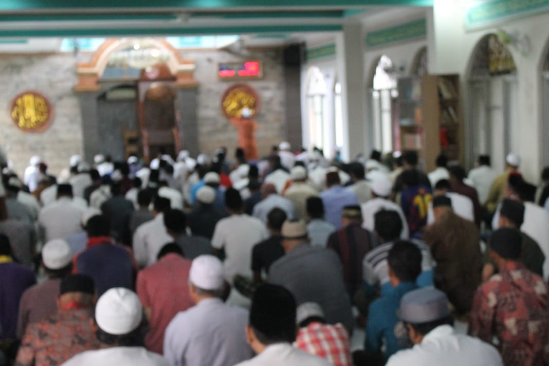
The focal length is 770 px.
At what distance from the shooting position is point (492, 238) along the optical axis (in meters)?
3.85

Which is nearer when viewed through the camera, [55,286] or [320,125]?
[55,286]

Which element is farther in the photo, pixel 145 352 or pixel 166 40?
pixel 166 40

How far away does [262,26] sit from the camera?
45.9 ft

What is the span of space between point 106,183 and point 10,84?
815cm

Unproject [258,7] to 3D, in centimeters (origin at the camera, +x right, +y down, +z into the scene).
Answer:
(-21, -228, 1001)

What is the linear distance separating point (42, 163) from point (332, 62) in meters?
6.44

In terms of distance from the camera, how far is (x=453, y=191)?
25.0ft

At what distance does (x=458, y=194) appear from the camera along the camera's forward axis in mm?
7176

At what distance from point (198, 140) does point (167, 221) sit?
1328 cm

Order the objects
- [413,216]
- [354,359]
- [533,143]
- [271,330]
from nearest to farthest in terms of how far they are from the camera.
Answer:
[271,330]
[354,359]
[413,216]
[533,143]

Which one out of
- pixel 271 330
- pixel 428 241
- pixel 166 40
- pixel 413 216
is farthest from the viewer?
pixel 166 40

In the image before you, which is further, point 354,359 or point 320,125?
point 320,125

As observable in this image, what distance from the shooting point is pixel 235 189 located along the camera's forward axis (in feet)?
21.5

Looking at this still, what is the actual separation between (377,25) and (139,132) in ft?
28.2

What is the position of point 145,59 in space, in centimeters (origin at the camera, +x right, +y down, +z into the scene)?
(-251, -239, 1491)

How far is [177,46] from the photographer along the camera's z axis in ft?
59.4

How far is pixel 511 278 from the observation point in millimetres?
3672

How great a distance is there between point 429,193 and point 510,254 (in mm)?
3539

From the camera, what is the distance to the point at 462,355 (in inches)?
116

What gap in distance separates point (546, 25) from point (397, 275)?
597 cm

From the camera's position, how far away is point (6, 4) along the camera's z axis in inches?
365

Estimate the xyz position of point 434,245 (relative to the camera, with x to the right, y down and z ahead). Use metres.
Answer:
(1.21, 0.48, 5.81)
